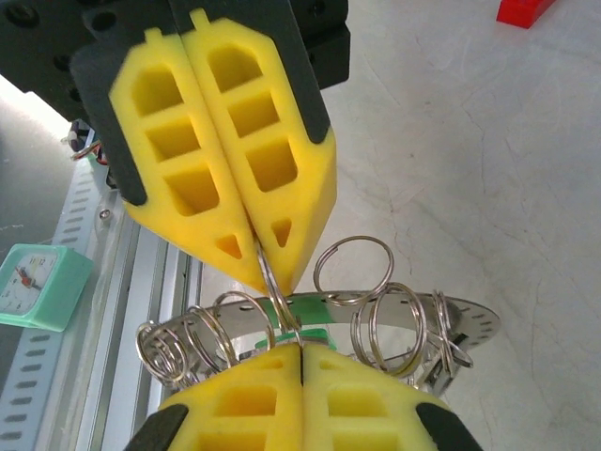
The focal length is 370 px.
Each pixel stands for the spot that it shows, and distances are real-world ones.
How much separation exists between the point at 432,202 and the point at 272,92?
0.218 metres

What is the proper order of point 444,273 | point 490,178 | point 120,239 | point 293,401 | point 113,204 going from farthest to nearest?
point 113,204
point 120,239
point 490,178
point 444,273
point 293,401

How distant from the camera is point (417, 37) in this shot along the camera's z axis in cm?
36.7

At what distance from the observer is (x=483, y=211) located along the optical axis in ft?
0.854

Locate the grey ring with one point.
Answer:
(471,320)

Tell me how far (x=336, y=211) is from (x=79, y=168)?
27.4 centimetres

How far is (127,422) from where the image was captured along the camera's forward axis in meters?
0.241

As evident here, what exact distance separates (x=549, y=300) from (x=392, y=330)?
0.097 meters

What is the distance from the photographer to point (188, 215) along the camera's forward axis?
0.283ft

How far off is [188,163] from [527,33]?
0.385m

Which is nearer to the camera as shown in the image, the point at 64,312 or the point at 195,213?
the point at 195,213

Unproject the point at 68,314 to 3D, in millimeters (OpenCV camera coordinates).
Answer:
(-175, 67, 281)

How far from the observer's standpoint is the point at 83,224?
337 millimetres

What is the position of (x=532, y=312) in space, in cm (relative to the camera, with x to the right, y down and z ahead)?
(14.3, 5.2, 22.1)

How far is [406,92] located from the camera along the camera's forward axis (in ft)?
1.092

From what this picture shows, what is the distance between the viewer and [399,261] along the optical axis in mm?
256

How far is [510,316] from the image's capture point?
223 mm

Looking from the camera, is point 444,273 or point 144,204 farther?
point 444,273
